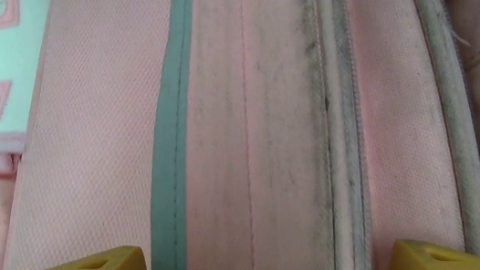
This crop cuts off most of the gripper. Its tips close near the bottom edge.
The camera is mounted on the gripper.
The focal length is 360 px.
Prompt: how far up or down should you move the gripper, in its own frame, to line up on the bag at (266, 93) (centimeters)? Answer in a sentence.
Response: The gripper's vertical error to the bag at (266, 93), expressed in its own frame, is 3.5cm up.

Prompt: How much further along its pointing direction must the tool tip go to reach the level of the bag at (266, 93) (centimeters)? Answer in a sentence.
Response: The approach-axis offset between the TCP and the bag at (266, 93) is 2.8cm.

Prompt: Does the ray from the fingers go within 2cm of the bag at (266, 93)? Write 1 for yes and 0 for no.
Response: 0

